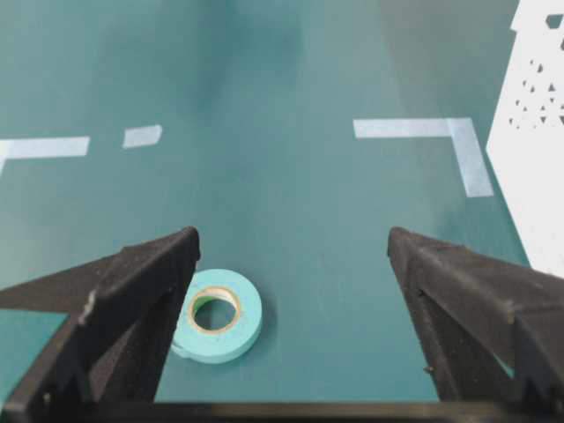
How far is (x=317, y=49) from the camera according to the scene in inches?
18.55

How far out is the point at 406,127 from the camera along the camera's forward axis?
0.419 m

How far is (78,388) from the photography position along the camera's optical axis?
0.088m

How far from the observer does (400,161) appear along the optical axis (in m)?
0.399

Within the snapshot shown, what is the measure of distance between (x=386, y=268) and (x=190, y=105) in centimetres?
19.5

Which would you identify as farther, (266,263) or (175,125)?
(175,125)

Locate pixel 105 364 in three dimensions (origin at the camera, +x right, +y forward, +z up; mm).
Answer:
(-37, 121, -30)

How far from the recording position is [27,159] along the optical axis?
40.4 cm

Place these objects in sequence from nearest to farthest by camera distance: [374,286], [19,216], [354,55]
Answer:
[374,286], [19,216], [354,55]

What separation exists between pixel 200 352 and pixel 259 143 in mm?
166

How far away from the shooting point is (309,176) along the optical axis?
39.2 centimetres

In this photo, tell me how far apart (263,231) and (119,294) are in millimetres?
265

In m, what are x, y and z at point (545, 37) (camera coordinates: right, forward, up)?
(0.135, 0.289, 0.092)

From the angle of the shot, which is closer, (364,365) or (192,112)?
(364,365)

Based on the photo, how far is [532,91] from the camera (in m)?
0.313

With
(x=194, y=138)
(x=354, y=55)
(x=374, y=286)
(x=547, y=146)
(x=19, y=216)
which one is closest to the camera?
(x=547, y=146)

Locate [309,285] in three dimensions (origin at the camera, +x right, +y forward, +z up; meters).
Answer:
(0.018, 0.343, -0.039)

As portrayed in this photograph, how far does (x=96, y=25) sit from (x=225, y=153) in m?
0.192

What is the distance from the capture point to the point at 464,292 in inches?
4.12

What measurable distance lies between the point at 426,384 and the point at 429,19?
32.5cm

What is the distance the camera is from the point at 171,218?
37.2cm

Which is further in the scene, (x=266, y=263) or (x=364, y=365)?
(x=266, y=263)

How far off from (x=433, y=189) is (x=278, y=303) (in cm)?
13.4
